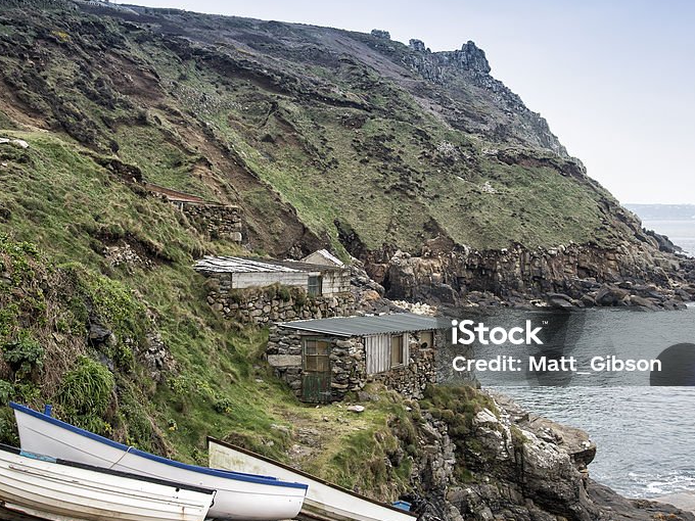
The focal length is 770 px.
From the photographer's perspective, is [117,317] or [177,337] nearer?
[117,317]

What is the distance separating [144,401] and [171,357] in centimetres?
218

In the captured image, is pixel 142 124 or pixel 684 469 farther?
pixel 142 124

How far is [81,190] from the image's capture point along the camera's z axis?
71.2 ft

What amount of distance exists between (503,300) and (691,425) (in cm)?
4019

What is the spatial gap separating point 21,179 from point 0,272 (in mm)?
8404

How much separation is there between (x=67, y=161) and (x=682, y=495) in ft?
83.6

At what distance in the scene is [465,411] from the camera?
21891 mm

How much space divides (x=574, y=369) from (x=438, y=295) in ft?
82.9

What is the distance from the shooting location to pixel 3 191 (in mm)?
19032

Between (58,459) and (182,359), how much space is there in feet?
25.9

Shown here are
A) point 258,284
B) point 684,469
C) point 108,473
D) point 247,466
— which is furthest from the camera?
point 684,469

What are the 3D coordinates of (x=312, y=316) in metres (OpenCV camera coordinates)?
(-1.04, 1.64, 22.66)

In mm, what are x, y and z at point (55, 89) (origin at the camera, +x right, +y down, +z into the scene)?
(-21341, -12515, 55145)

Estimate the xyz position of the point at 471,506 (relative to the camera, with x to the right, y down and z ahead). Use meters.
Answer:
(3.20, 6.33, 20.06)

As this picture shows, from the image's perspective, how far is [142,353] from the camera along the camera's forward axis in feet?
51.5

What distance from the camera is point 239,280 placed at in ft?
70.1

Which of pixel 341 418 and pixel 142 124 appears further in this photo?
pixel 142 124

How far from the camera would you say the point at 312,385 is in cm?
1979

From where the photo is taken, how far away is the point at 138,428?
44.4ft

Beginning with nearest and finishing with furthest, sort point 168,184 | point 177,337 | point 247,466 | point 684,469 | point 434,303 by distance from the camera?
point 247,466 → point 177,337 → point 684,469 → point 168,184 → point 434,303

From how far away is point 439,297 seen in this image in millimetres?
75314

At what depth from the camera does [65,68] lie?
6171cm
